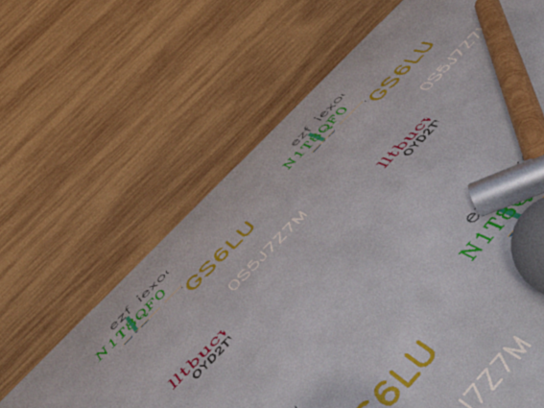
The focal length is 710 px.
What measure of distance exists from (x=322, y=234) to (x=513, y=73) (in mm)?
215

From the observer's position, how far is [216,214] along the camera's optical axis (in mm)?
774

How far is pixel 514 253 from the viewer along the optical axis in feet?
1.446

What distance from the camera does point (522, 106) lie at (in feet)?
1.859

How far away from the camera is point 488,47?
65.8cm

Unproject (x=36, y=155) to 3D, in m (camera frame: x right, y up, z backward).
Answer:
(-0.235, 0.049, -0.710)

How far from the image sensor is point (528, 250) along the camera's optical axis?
1.398 feet

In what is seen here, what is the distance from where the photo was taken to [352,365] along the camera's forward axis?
52.0 cm

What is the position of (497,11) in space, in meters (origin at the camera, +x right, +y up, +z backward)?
(0.218, 0.187, -0.686)

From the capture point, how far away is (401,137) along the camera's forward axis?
675 millimetres

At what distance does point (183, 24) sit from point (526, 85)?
1.157ft

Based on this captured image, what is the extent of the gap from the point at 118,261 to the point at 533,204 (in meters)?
0.483

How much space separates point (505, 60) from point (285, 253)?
0.259m

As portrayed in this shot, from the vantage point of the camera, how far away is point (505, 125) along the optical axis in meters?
0.603

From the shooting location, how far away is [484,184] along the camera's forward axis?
0.529m

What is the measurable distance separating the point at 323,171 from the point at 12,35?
0.325m

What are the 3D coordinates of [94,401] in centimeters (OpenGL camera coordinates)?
(-16.7, -18.6, -67.0)
